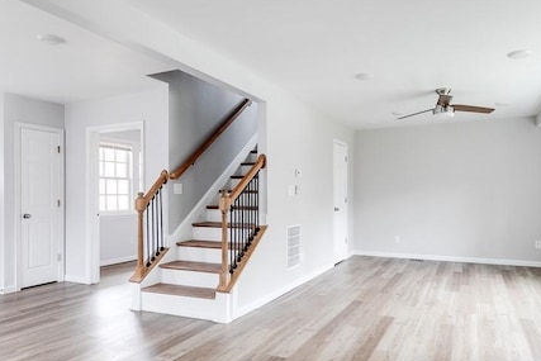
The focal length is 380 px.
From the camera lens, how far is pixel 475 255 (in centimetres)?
632

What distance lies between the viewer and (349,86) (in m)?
4.45

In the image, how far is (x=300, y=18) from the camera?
2777 millimetres

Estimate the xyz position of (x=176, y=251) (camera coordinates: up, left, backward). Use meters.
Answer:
(-0.84, 1.08, -4.64)

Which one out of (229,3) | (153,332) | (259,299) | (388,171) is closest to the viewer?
(229,3)

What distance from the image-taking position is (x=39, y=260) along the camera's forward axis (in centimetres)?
564

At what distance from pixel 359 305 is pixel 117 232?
192 inches

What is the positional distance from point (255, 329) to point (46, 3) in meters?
2.84

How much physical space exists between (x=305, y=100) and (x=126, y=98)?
7.93ft

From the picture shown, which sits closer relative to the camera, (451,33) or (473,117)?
(451,33)

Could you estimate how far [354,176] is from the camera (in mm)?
7402

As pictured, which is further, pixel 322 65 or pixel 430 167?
pixel 430 167

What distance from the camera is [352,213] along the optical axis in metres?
7.37

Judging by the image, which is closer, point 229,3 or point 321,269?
point 229,3

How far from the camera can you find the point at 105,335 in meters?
3.51

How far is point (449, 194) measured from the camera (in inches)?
258

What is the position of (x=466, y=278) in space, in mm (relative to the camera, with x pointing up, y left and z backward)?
(-1421, -2860, -5241)

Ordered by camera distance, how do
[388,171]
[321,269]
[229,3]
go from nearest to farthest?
[229,3] < [321,269] < [388,171]

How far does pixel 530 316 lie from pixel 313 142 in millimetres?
3417

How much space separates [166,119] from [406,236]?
467 cm

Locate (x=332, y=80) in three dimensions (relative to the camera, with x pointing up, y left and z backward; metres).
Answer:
(1.11, -0.70, -4.23)

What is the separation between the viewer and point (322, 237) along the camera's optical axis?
19.1 ft

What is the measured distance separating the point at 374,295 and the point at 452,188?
10.2 feet
